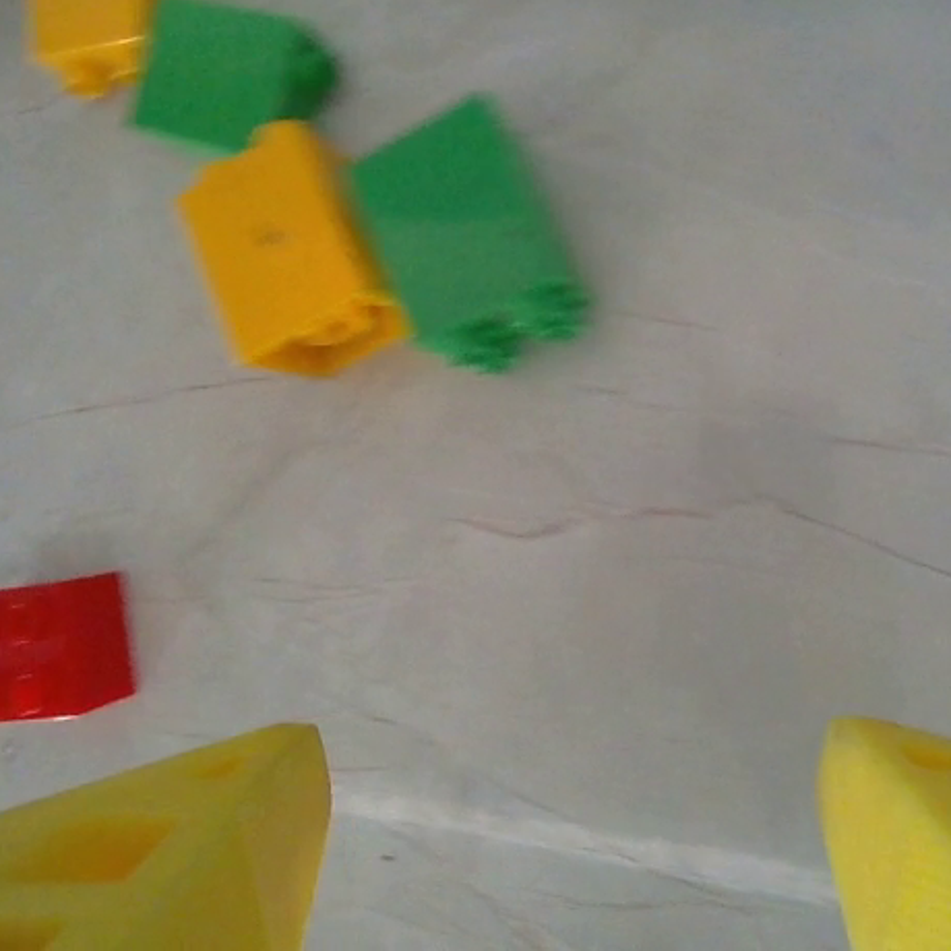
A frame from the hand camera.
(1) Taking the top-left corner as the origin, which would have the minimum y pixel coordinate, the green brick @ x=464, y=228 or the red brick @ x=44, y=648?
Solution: the green brick
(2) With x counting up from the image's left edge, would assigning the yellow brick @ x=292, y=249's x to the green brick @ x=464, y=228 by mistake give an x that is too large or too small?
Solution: too small
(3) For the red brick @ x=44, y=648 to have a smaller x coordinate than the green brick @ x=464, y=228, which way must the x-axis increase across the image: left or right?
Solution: right
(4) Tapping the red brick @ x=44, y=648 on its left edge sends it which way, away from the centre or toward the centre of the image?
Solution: toward the centre
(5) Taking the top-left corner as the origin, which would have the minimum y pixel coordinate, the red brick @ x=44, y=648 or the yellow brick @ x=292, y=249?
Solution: the yellow brick
